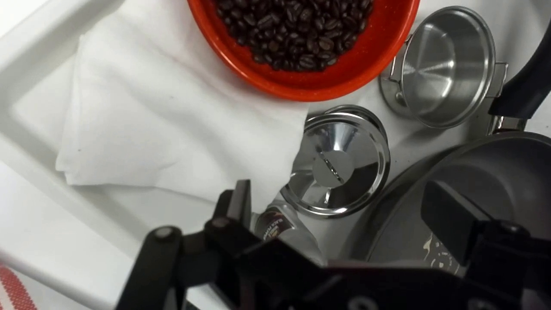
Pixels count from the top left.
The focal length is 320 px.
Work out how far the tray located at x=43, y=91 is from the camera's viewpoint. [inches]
~8.2 inches
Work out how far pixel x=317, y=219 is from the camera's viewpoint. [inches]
~11.7 inches
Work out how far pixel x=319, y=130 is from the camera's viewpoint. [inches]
~10.6 inches
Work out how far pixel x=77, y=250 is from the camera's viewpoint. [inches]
~9.2 inches
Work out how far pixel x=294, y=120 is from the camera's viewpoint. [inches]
~8.7 inches
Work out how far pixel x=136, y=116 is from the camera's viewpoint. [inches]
~7.6 inches
